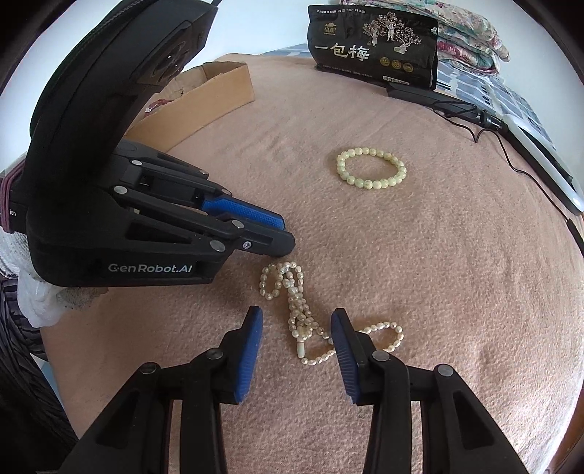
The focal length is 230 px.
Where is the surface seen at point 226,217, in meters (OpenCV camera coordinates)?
(-0.036, -0.020, 0.117)

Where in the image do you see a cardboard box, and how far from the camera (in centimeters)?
(204,102), 22.3 centimeters

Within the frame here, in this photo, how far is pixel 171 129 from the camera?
8.58 inches

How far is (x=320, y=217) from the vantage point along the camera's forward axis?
0.531ft

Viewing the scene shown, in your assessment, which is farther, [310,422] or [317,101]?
[317,101]

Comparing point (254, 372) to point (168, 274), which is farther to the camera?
point (254, 372)

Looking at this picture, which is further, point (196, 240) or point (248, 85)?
point (248, 85)

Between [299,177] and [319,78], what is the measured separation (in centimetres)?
27.3

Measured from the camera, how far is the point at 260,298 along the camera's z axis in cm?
13.9

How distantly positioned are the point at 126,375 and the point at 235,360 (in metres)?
0.13

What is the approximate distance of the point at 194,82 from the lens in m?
0.31

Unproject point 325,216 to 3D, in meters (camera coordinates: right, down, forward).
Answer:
(0.023, -0.027, 0.162)

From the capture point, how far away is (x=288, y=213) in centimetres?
16.7

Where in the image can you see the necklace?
(298, 313)

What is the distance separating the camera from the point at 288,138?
8.44 inches

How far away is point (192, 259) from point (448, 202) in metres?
0.20

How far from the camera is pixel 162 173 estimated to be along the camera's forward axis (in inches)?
4.31

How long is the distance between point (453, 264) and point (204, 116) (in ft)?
1.05

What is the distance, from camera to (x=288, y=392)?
111 millimetres
